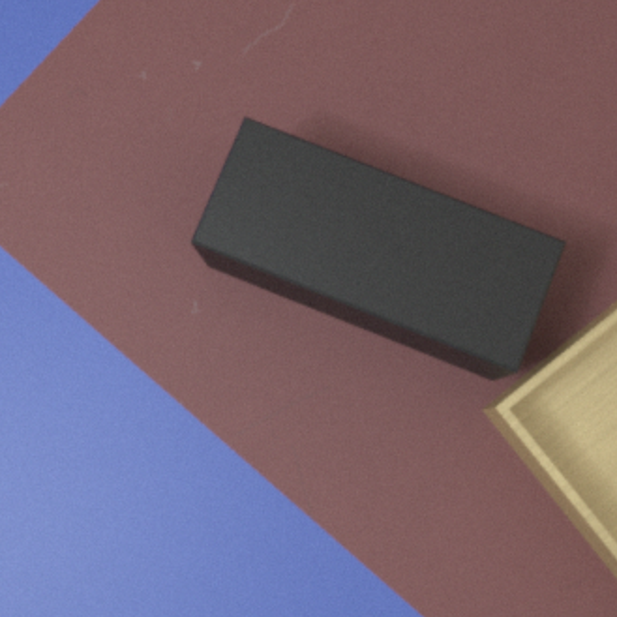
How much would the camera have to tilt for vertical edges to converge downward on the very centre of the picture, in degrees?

7

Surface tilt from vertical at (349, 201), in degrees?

90

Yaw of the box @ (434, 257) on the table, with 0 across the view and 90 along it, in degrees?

22

